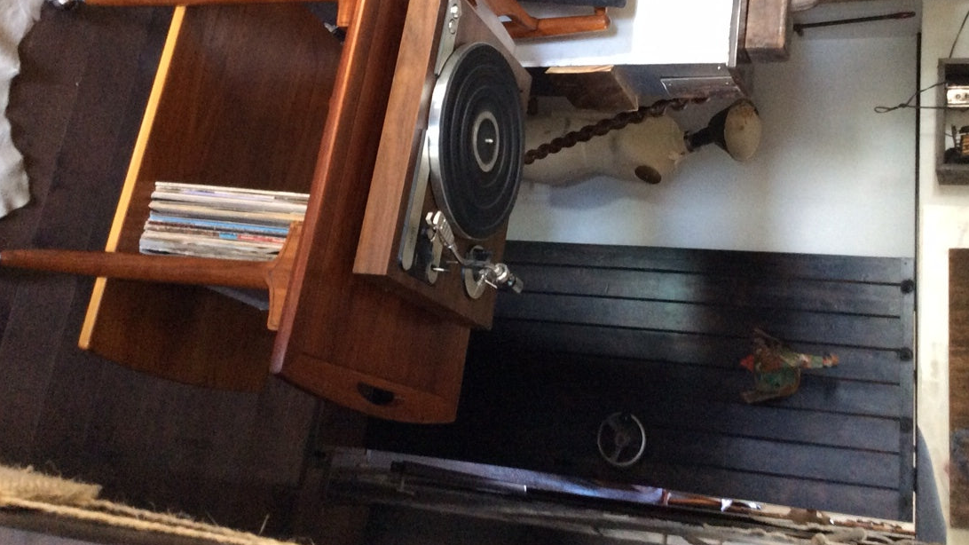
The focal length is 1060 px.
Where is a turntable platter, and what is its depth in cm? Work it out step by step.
Location: (476, 139)
Edges: (476, 43), (476, 238)
Span in pixels = 238 − 43 = 195 px
True span ≈ 27.4 cm
Depth = focal length × true span / span in pixels = 1060 × 27.4 / 195 = 148.9 cm
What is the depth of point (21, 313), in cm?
185.8
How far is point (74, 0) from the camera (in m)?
1.96
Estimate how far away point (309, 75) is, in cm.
185.9
